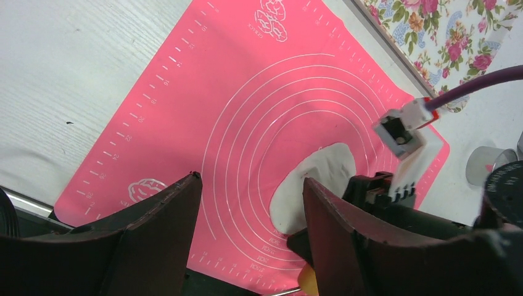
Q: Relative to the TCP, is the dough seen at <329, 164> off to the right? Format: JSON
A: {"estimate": true}
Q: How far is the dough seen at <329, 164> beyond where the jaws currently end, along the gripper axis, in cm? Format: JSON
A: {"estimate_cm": 10.5}
